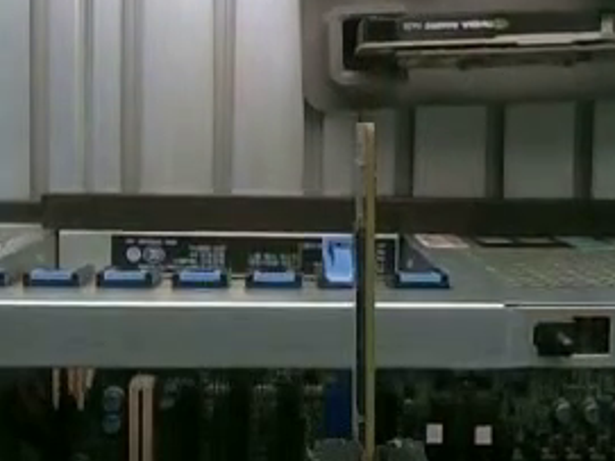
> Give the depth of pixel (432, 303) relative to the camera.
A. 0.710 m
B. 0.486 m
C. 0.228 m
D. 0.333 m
C
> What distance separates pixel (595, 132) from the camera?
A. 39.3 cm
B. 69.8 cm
A
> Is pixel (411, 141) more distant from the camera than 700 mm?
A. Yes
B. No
B
